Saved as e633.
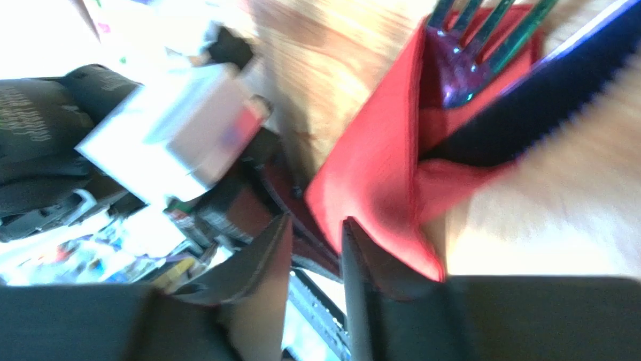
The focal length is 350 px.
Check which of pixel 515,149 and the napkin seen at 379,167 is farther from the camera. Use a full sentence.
As for pixel 515,149 and the napkin seen at 379,167, the farther away is the napkin seen at 379,167.

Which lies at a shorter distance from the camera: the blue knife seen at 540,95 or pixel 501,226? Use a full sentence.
When the blue knife seen at 540,95 and pixel 501,226 are compared by distance to the camera, the closer is the blue knife seen at 540,95.

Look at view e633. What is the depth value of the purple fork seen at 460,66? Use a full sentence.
The distance between the camera and the purple fork seen at 460,66 comes out to 9.4 cm.

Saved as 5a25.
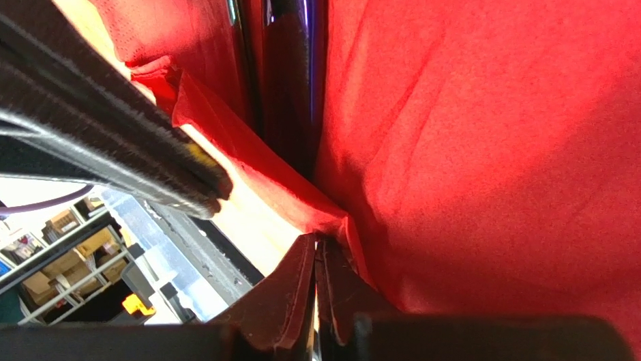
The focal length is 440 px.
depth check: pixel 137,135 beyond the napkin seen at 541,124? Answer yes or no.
Yes

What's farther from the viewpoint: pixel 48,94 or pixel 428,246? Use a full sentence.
Between pixel 48,94 and pixel 428,246, the one lying at greater depth is pixel 428,246.

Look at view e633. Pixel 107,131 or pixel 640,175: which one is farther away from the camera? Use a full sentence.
Of pixel 107,131 and pixel 640,175, the camera is farther from pixel 107,131.

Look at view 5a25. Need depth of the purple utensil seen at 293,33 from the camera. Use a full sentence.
As far as I can tell, the purple utensil seen at 293,33 is 9.4 cm from the camera.

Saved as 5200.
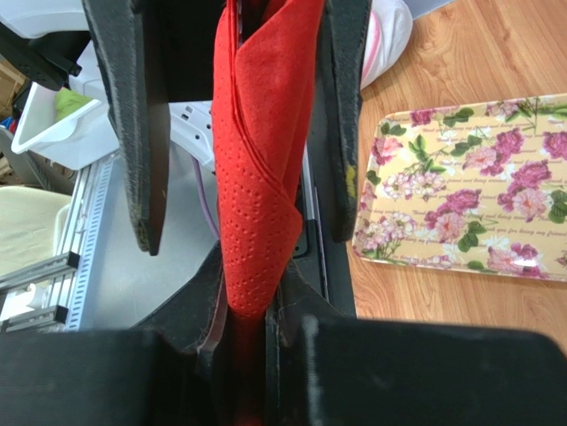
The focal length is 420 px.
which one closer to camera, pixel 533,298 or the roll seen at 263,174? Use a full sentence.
From the camera's viewpoint, the closer of pixel 533,298 and the roll seen at 263,174 is the roll seen at 263,174.

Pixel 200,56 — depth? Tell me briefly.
Looking through the camera, pixel 200,56 is about 15.5 cm away.

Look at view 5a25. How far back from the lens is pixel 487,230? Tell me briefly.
Along the camera's viewing axis, pixel 487,230 is 8.6 cm out.

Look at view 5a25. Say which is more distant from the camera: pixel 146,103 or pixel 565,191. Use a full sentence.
In terms of distance to the camera, between pixel 146,103 and pixel 565,191 the larger belongs to pixel 146,103.

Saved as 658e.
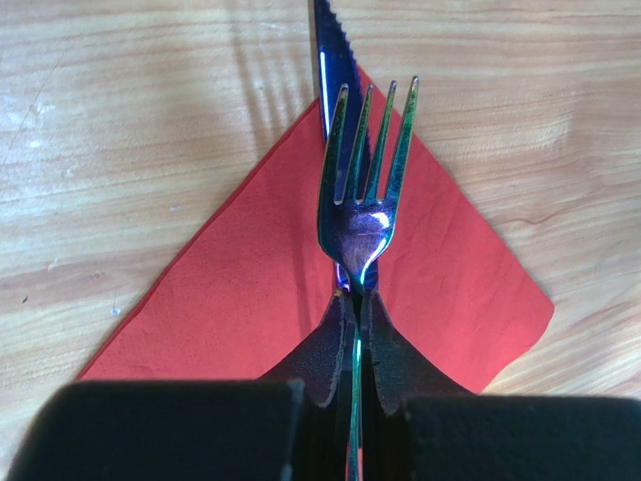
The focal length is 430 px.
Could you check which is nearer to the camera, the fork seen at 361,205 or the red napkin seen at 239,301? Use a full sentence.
In the depth comparison of the fork seen at 361,205 and the red napkin seen at 239,301, the closer one is the fork.

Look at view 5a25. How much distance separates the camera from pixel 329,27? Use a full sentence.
From where the picture was taken, pixel 329,27 is about 8.6 cm away.

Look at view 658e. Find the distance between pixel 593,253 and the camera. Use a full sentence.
Seen from the camera, pixel 593,253 lies at a depth of 23.7 cm.

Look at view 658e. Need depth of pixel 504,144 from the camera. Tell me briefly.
The distance between the lens and pixel 504,144 is 18.1 cm.

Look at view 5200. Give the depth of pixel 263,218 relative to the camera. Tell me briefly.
Pixel 263,218 has a depth from the camera of 8.1 cm.

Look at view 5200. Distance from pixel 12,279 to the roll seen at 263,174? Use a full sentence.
The estimated distance from pixel 12,279 to the roll seen at 263,174 is 102.2 cm.

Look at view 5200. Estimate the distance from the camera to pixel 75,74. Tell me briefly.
Pixel 75,74 lies at roughly 42.3 cm from the camera.

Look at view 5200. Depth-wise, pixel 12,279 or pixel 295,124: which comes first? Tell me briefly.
Depth-wise, of pixel 12,279 and pixel 295,124, the nearer is pixel 295,124.

